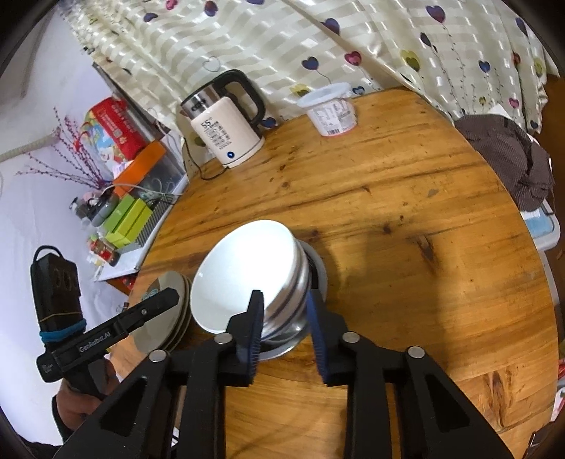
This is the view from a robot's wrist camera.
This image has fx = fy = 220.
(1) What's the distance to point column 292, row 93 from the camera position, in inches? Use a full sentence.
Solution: The distance from the camera to point column 292, row 93 is 21.1 in.
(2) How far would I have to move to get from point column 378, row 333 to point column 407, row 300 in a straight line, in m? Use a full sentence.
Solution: As the crow flies, point column 378, row 333 to point column 407, row 300 is 0.039 m.
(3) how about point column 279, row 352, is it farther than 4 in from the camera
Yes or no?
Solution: Yes.
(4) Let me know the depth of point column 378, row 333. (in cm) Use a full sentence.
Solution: In this image, the depth of point column 378, row 333 is roughly 16.1 cm.
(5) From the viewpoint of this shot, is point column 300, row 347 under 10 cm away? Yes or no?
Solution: No.
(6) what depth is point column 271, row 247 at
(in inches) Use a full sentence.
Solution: Measured from the camera, point column 271, row 247 is 7.0 in away.
